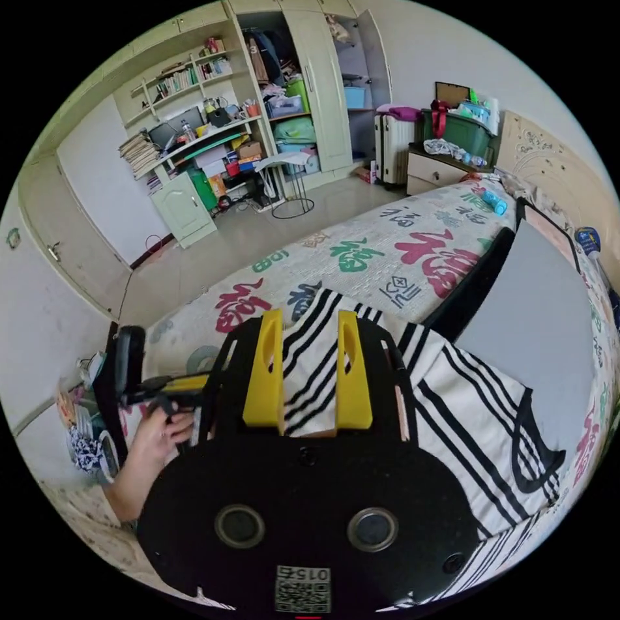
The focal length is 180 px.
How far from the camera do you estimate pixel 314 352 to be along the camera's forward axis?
0.246 metres

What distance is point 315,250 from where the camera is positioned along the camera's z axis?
397mm

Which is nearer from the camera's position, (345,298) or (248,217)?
(345,298)

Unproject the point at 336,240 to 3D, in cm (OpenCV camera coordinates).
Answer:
(6.2, -15.9, 40.7)

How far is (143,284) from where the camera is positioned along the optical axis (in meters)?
1.533

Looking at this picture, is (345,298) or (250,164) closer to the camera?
(345,298)

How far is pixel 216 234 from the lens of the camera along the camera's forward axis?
5.676 ft

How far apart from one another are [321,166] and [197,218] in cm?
149.7

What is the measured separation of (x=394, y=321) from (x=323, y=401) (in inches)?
5.65

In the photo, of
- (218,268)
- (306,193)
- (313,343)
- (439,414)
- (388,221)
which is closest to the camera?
(439,414)

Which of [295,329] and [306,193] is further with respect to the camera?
[306,193]

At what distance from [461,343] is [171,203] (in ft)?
7.291

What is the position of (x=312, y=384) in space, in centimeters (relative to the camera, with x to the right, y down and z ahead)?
(0.3, 9.3, 21.8)

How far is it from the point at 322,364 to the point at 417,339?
128 mm

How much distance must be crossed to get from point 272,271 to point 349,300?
0.177 metres

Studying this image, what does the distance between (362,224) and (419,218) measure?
0.571ft

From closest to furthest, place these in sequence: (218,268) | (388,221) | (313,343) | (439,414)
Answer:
(439,414), (313,343), (388,221), (218,268)

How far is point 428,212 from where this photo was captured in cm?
43.7

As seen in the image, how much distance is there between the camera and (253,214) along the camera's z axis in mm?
1811

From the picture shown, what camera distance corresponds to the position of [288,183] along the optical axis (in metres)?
1.731

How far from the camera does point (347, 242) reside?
0.396 m

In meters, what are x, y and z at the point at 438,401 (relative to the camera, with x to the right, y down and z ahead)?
(0.155, 0.108, 0.173)

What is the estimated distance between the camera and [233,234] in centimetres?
164.2
